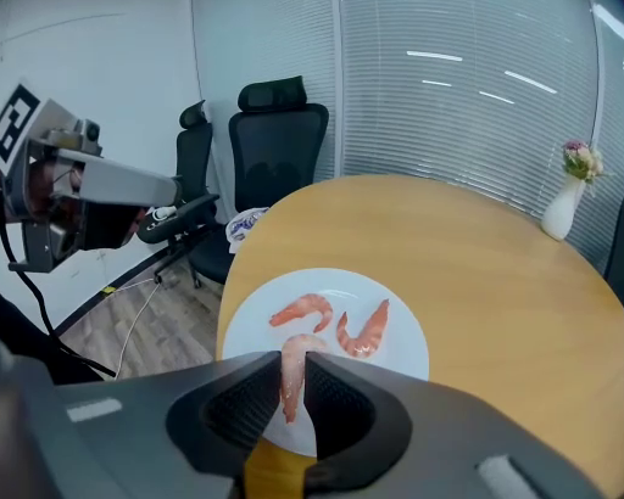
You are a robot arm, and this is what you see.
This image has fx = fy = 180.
**From this vantage point, how far off is the spot at 148,202? (Unit: mm) Return JSON.**
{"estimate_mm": 104}

**From this vantage point, how far off is the spot at 352,264? (Unit: mm) Return JSON.**
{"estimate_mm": 217}

**From this vantage point, how far off is the spot at 185,170? (Unit: mm) Return JSON.**
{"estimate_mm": 1105}

**From this vantage point, how far off is the spot at 318,144? (Unit: mm) Return JSON.**
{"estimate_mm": 769}

